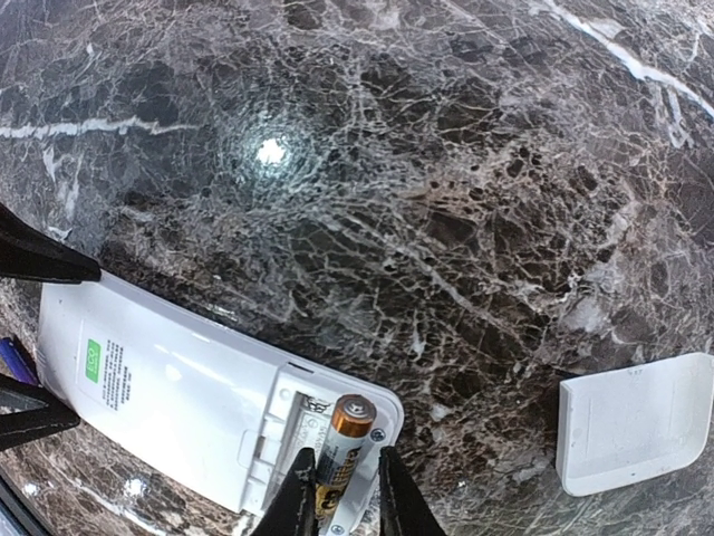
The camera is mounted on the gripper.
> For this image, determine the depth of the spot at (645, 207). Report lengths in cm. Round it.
approx. 9 cm
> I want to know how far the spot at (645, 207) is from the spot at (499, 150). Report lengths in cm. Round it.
approx. 5 cm
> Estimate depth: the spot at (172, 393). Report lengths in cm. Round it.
approx. 10 cm
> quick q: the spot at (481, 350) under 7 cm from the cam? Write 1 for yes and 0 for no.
0
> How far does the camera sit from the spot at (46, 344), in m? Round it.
approx. 0.11 m
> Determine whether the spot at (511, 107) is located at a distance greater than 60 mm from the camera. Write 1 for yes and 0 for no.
1
